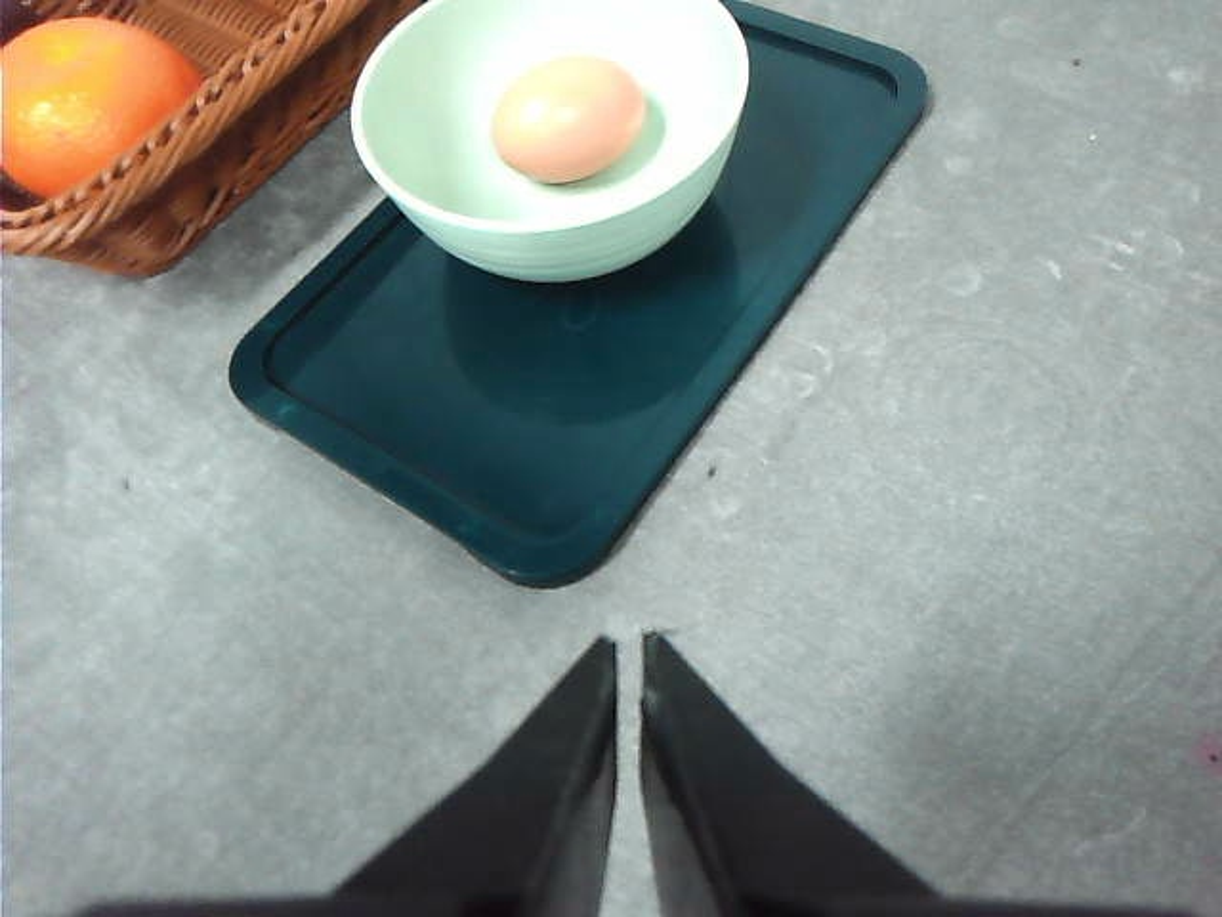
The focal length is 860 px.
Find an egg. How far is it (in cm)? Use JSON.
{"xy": [568, 119], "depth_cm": 30.4}
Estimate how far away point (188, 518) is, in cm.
29.7
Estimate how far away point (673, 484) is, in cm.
28.5
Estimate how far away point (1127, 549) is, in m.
0.260
